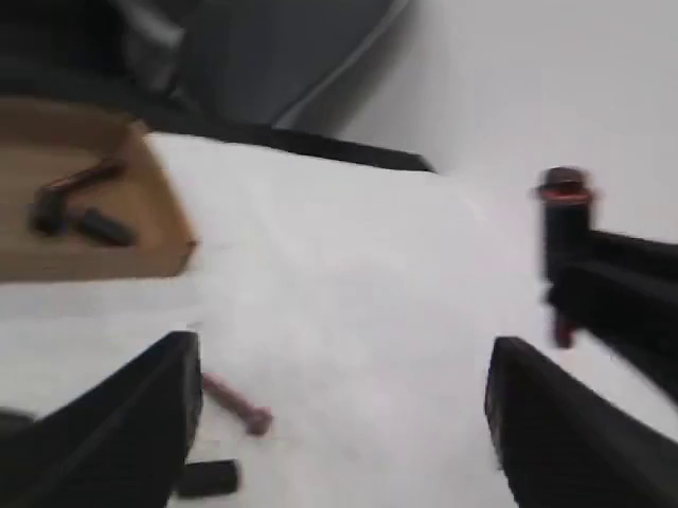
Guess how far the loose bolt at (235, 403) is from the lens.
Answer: around 34.0 cm
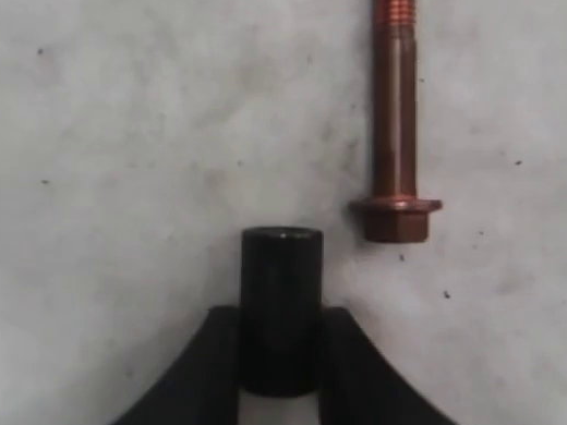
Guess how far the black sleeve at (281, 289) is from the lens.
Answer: around 10.9 cm
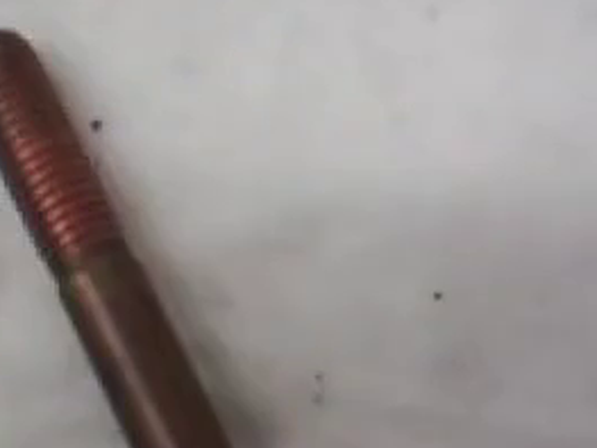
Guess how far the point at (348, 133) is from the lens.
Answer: around 13.1 cm
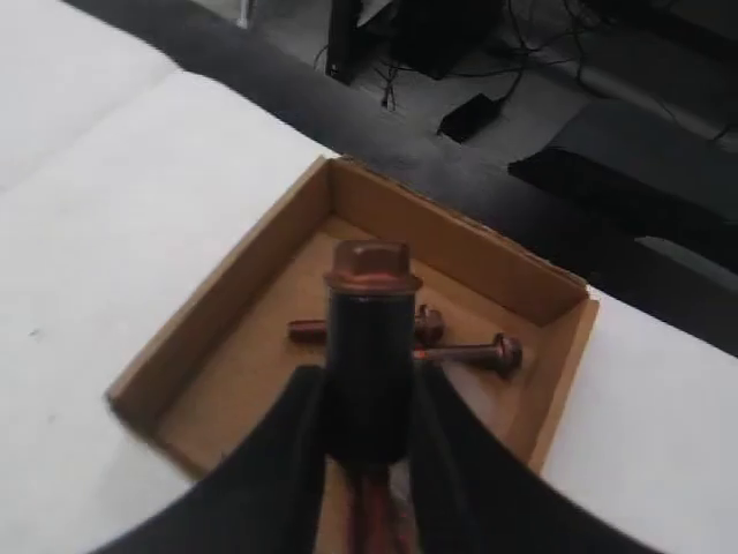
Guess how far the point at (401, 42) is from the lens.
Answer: around 153.2 cm
